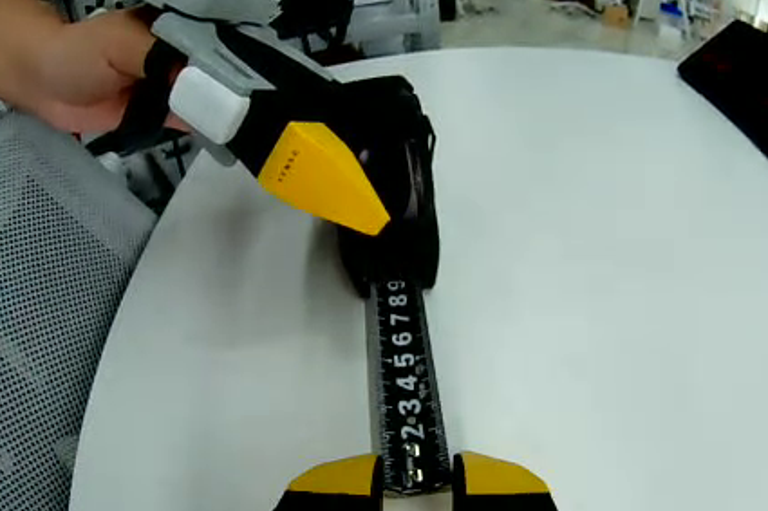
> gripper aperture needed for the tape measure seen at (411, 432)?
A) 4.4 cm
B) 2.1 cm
B
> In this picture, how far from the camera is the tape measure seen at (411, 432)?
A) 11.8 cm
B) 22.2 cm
A
